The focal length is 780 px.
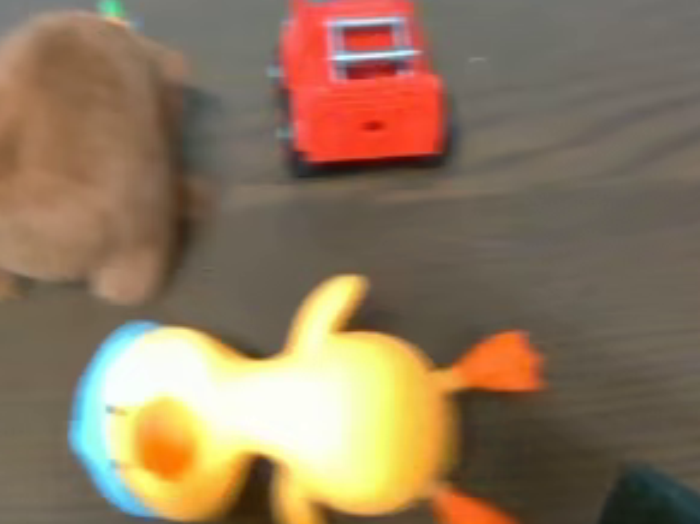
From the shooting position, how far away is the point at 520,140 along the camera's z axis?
0.34 metres

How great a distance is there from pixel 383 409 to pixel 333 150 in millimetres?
120

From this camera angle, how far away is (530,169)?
33.0cm

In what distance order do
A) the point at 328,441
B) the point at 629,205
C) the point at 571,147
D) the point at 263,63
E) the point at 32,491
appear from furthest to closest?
the point at 263,63, the point at 571,147, the point at 629,205, the point at 32,491, the point at 328,441

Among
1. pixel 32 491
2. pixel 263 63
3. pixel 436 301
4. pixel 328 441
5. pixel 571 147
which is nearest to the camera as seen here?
pixel 328 441

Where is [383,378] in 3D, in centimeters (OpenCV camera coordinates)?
(0.8, 3.0, 20.7)

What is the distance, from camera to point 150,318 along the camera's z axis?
27.4 cm

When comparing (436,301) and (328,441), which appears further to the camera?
(436,301)

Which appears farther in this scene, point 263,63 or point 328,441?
point 263,63

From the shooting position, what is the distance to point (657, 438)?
25.3 centimetres

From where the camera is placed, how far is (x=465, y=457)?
24.5cm

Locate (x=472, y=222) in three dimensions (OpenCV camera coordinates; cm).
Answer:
(4.5, -1.5, 31.0)

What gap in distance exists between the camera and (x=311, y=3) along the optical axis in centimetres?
29.8

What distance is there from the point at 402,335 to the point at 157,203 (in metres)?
0.10

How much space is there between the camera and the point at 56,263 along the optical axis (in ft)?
0.84

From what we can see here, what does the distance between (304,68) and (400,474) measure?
0.506 feet

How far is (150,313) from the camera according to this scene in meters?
0.28

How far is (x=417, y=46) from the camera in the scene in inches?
11.22

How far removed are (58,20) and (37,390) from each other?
125 millimetres

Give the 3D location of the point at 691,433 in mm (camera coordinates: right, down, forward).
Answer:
(100, 51, 255)

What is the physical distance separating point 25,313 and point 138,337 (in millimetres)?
85

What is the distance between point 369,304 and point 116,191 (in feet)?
0.32

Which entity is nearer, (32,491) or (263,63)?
(32,491)
